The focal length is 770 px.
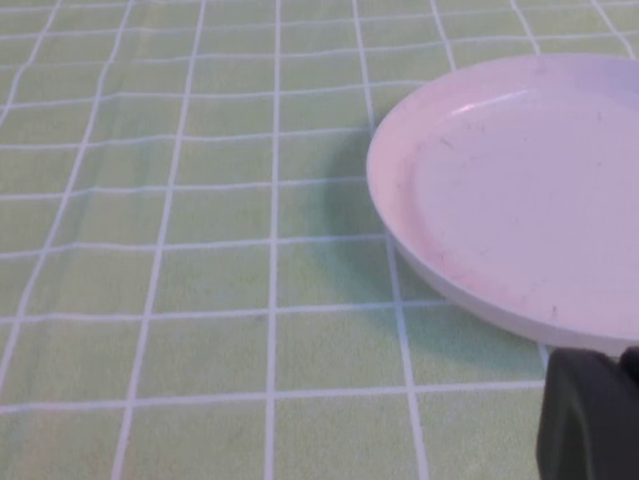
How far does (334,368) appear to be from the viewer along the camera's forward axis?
26.9 cm

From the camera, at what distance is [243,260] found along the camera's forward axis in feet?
1.026

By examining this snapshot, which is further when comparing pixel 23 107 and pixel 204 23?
pixel 204 23

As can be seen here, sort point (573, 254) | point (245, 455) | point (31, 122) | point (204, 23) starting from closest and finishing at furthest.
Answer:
point (245, 455), point (573, 254), point (31, 122), point (204, 23)

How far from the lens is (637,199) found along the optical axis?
32.6cm

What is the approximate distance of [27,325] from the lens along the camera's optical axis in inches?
11.49

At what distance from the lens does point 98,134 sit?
386 mm

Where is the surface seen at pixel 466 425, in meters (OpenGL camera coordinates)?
(0.048, -0.060, -0.250)

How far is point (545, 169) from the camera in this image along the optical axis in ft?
1.129

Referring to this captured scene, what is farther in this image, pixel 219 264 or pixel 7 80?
pixel 7 80

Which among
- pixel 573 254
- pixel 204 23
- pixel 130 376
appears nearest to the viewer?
pixel 130 376

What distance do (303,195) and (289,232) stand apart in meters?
0.026

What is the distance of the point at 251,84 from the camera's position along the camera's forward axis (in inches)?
16.39

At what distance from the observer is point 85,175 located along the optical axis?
0.361m

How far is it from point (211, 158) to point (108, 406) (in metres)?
0.143

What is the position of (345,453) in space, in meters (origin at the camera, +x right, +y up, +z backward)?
(0.008, -0.068, -0.245)

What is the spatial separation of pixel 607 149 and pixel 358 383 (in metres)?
0.172

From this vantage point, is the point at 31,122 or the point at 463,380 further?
the point at 31,122

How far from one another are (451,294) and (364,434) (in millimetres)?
60

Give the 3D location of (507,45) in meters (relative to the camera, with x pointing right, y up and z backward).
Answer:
(0.104, 0.109, -0.432)

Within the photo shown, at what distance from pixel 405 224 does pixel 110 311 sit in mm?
122

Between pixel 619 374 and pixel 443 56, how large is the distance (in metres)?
0.348

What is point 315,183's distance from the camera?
0.348 metres
